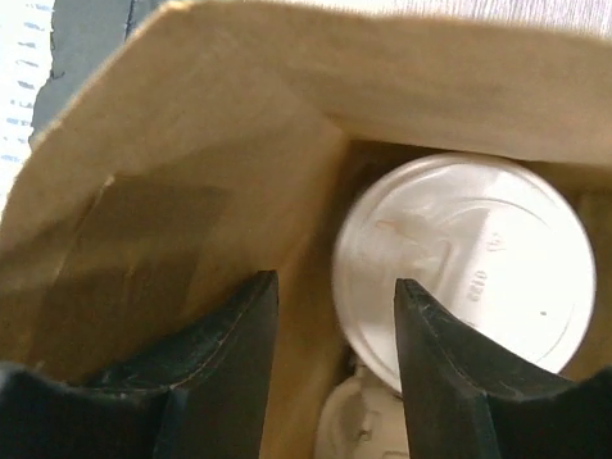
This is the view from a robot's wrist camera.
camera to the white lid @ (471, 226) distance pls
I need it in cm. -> 16.0 centimeters
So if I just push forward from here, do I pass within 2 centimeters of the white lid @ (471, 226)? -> no
